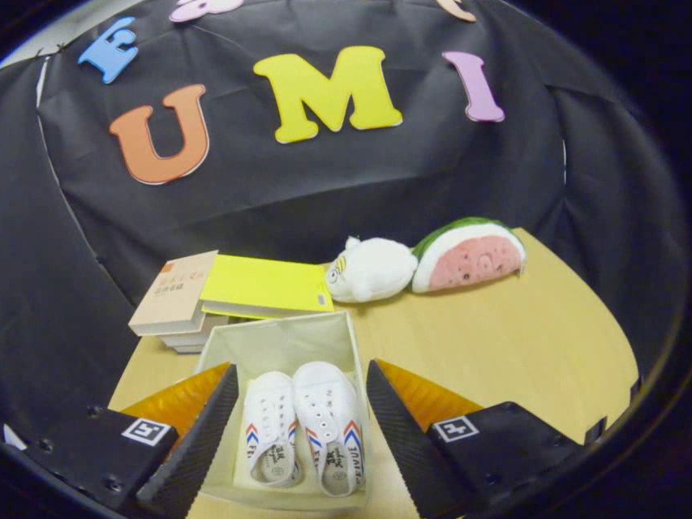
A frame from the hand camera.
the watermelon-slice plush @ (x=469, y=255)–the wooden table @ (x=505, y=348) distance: 9.0 in
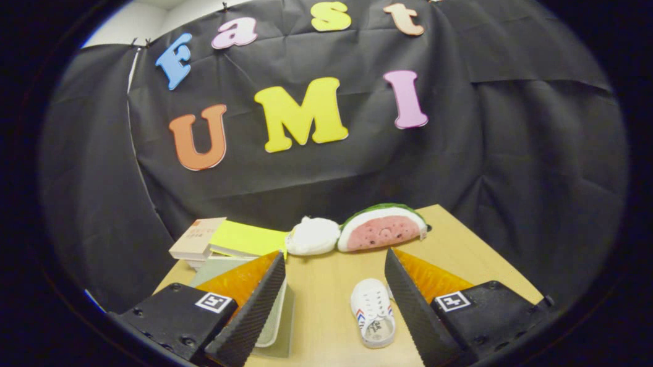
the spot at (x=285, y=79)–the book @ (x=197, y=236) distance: 30.6 in
